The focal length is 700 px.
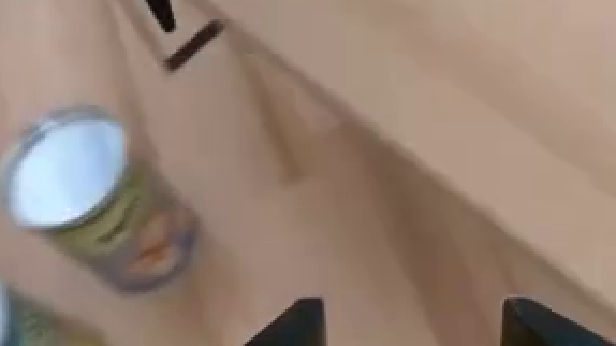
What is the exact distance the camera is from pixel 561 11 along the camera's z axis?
26.9 cm

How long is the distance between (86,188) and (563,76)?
224 mm

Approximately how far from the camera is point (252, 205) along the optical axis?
43.1 centimetres

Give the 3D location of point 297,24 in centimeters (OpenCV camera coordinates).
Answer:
(-0.4, -6.1, 29.5)

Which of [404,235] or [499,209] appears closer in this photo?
[499,209]

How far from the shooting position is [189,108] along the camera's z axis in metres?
0.48

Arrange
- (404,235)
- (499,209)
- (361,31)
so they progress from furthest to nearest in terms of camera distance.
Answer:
(404,235) → (361,31) → (499,209)

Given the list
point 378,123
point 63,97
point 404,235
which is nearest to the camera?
point 378,123

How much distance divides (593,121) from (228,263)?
0.24 m

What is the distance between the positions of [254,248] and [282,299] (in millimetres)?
38

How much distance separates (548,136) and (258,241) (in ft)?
0.70

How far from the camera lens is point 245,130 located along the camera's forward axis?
0.46 metres

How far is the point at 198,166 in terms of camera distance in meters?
0.45

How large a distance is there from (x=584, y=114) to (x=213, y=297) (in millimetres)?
242

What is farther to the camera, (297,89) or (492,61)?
(297,89)

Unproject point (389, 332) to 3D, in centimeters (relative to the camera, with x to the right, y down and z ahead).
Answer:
(4.5, 8.7, 37.4)

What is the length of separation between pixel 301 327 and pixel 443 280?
11.91 inches

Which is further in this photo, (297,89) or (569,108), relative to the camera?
(297,89)

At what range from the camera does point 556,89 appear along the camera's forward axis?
25.3 cm

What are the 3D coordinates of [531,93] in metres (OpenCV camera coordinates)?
(0.084, -0.029, 0.255)

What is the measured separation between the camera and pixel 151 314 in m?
0.41

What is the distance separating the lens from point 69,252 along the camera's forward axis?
14.52 inches

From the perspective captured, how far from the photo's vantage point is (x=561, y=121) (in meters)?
0.25
